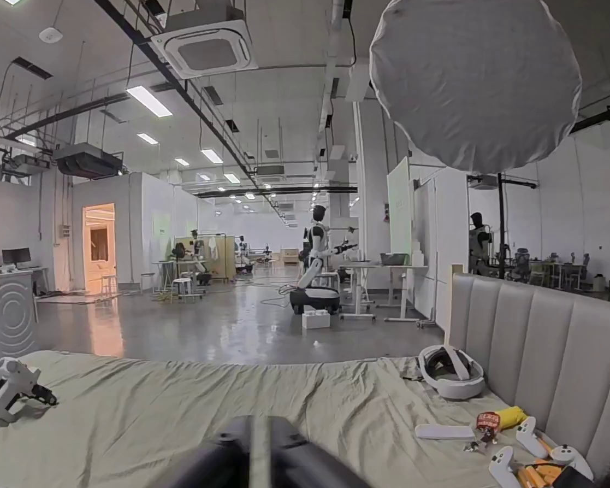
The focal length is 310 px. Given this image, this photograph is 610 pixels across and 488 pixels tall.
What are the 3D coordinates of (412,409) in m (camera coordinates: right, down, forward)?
(0.320, 0.450, 0.767)

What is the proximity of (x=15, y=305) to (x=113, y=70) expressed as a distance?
18.750 ft

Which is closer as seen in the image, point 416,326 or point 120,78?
point 416,326

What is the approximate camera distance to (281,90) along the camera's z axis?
741.0cm

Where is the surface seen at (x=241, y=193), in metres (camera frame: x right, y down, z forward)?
(-1.618, -1.322, 7.886)

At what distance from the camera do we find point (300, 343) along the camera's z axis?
3.09m

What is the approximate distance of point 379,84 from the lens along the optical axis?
115.7 cm

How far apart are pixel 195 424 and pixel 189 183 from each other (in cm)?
835.1

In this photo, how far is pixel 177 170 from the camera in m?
8.01

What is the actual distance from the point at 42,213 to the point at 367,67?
25.550 feet

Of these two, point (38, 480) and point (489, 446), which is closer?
point (38, 480)

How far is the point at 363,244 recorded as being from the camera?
6215 mm

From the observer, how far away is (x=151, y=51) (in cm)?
327.9

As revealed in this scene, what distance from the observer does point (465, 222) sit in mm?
2629

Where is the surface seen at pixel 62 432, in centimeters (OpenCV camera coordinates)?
(-60.8, 46.3, 51.5)

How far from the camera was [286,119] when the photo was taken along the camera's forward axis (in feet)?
27.83

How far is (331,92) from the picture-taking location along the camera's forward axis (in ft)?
23.31

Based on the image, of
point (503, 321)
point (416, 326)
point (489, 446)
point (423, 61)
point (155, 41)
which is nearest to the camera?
point (489, 446)

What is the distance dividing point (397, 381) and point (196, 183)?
26.899 feet

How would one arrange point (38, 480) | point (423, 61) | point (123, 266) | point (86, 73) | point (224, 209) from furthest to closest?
point (224, 209), point (123, 266), point (86, 73), point (423, 61), point (38, 480)

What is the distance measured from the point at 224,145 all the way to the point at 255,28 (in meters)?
3.05

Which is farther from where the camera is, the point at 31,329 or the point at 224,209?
the point at 224,209

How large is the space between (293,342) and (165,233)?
5.85 meters
